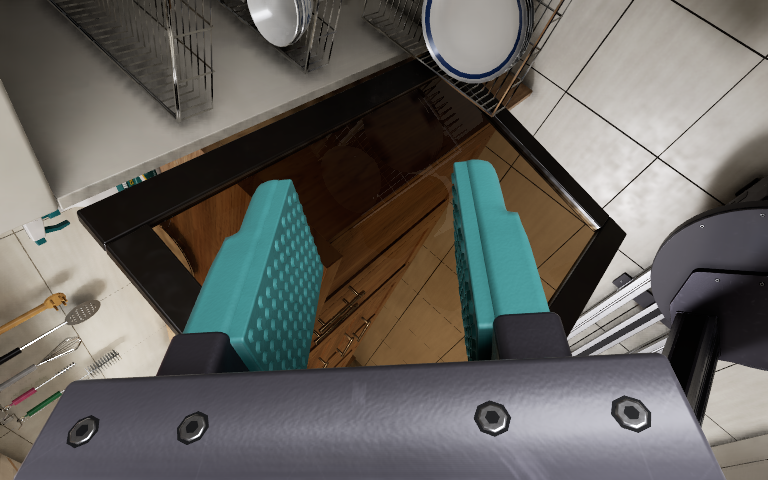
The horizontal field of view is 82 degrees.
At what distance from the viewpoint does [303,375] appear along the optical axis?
0.224 feet

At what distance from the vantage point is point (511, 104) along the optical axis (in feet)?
3.979

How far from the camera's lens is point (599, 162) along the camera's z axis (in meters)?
1.278

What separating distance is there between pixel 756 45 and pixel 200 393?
50.35 inches

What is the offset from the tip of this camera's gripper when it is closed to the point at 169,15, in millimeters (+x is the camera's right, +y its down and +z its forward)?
(-226, -232, 334)

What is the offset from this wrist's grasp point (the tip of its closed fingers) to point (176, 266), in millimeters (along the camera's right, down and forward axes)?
(-231, 35, 361)

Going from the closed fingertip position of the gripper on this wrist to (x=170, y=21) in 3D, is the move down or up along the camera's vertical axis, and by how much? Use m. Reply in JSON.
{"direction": "up", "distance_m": 0.228}

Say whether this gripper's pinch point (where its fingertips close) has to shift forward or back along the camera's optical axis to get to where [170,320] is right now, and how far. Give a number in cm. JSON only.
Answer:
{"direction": "forward", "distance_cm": 33.4}

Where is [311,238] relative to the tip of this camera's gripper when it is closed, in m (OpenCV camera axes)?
(-0.021, 0.005, 0.001)

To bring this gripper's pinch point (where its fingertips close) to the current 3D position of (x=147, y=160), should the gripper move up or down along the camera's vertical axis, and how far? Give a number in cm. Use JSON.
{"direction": "up", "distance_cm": 9.3}

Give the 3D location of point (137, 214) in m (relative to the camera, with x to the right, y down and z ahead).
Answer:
(-0.280, -0.029, 0.501)

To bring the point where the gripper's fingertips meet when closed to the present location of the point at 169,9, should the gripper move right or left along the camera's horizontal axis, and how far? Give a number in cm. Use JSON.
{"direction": "left", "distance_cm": 22.3}

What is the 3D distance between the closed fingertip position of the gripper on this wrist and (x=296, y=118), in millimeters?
576

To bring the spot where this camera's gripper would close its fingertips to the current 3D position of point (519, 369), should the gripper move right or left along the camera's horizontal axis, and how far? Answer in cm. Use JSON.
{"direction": "right", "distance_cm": 2.1}

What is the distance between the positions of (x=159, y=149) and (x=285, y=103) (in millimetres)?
204

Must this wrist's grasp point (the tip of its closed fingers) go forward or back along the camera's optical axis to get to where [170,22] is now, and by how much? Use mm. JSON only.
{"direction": "forward", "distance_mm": 340}

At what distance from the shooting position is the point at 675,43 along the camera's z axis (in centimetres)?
102.6

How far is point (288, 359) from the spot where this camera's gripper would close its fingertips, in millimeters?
48

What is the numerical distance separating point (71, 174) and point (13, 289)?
828 millimetres
